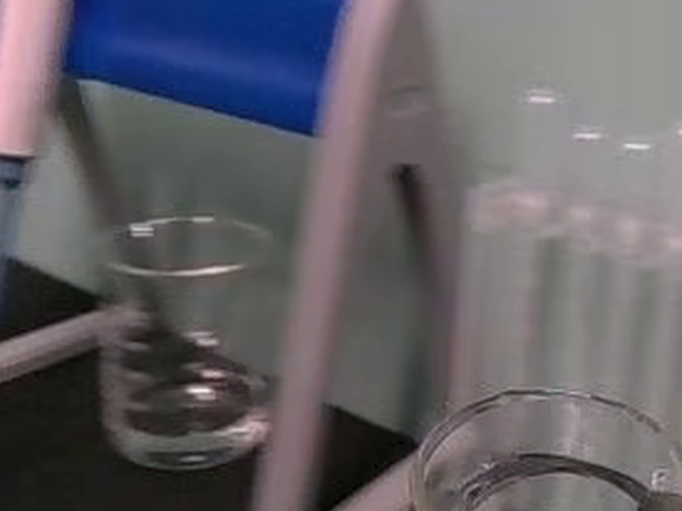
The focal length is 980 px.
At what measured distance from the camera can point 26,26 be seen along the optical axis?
1.704 feet

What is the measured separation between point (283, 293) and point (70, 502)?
17.7 centimetres

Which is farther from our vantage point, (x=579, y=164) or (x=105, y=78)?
(x=105, y=78)

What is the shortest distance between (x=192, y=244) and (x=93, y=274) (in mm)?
211

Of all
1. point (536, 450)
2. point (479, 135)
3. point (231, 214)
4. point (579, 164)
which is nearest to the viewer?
point (536, 450)

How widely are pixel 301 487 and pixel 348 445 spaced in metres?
0.145

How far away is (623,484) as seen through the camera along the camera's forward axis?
0.161m

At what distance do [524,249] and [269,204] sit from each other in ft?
0.779

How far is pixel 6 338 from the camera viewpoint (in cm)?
69.8

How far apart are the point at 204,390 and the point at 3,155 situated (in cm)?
16.0

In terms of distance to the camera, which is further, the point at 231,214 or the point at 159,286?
the point at 231,214

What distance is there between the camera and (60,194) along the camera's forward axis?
76.8 centimetres

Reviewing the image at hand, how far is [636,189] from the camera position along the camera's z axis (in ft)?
1.255

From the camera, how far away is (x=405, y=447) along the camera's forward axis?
0.577 metres

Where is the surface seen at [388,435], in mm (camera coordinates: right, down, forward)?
(29, 107, 587)

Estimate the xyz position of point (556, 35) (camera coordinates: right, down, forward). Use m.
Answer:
(0.101, -0.104, 0.449)

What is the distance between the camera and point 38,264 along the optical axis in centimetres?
81.7

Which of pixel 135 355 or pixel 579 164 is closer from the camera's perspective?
pixel 579 164

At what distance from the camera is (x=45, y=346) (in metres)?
0.668

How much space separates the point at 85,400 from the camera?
623mm

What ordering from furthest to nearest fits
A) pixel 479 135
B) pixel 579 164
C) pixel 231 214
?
pixel 231 214, pixel 479 135, pixel 579 164

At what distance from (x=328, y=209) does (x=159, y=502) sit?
0.202m

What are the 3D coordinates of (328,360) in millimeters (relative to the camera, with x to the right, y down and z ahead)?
(-4, 44, 422)
